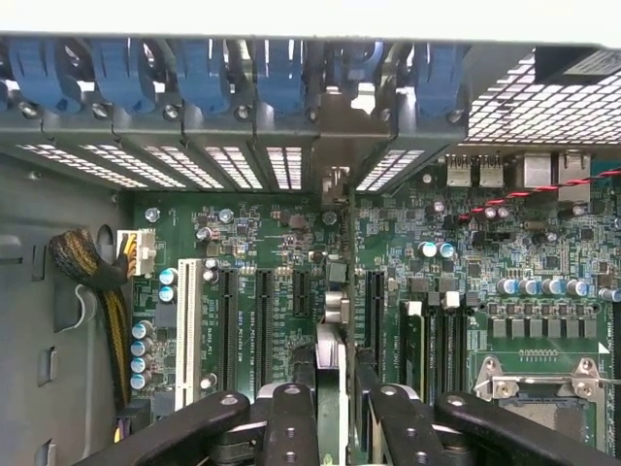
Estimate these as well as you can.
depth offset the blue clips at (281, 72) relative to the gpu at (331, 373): -39 mm
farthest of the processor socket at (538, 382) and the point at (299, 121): the processor socket at (538, 382)
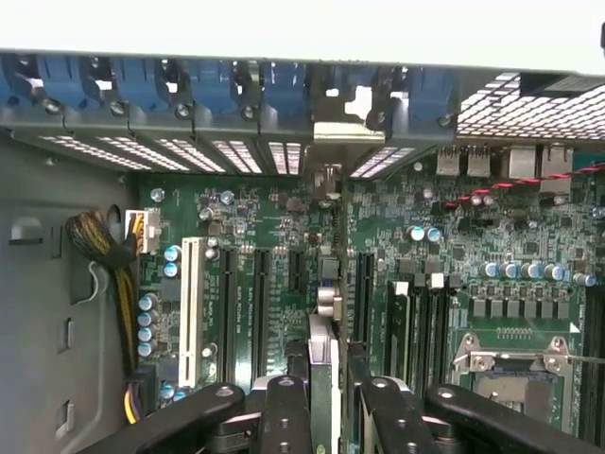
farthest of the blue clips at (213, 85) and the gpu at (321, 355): the gpu
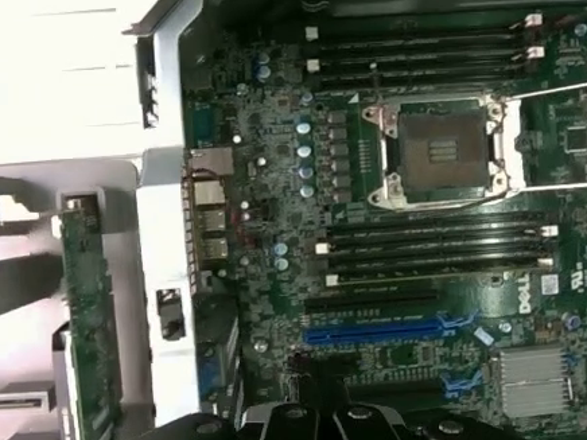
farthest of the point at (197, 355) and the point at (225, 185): the point at (225, 185)
